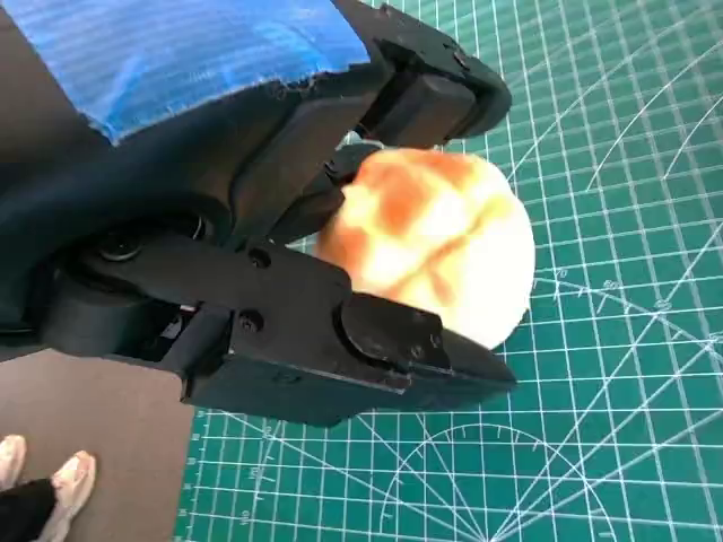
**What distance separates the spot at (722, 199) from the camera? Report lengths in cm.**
Roughly 14.2 cm.

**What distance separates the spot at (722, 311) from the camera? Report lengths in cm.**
Roughly 13.1 cm.

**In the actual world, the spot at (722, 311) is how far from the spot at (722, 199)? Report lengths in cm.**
Roughly 3.8 cm.

